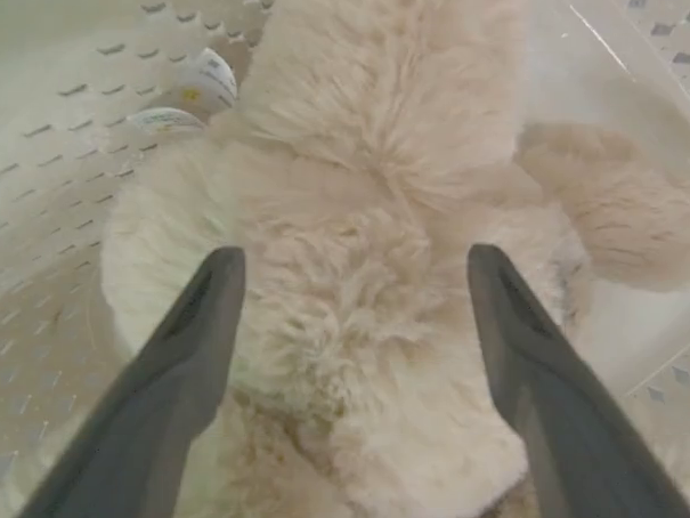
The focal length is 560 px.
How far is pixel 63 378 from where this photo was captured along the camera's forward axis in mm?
215

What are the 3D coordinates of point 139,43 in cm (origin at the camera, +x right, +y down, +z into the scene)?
(-4.6, -4.8, 12.4)

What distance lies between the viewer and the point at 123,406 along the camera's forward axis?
75 mm

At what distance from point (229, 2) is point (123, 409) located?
0.10m

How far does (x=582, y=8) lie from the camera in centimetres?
18.8

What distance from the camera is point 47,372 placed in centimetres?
21.1

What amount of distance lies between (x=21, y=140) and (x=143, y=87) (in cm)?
3.0

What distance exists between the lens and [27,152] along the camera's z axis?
0.442 ft

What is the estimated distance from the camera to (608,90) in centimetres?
19.9

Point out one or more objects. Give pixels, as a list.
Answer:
- fluffy cream plush toy (384, 61)

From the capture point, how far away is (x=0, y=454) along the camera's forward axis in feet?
0.62

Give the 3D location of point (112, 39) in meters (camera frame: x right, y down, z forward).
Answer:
(-0.049, -0.046, 0.117)

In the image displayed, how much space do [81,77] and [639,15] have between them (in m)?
0.17

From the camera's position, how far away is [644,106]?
0.20 metres
